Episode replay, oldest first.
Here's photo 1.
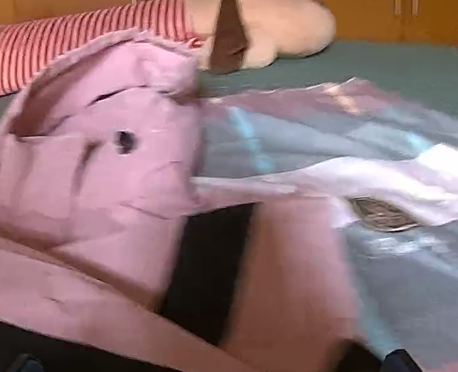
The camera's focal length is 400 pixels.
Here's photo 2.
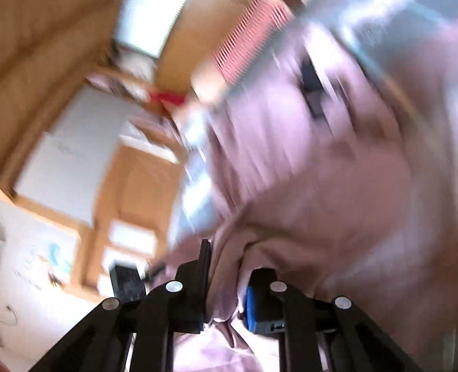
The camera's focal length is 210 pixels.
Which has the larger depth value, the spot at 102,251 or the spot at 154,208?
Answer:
spot at 154,208
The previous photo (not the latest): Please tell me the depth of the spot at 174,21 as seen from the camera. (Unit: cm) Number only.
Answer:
87.7
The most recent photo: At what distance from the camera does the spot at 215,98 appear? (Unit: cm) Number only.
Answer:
120.0
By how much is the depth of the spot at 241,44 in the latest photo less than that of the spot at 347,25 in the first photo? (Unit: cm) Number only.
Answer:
28.0
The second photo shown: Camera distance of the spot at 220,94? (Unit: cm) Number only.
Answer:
117.5
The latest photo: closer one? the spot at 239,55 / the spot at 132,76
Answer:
spot at 239,55
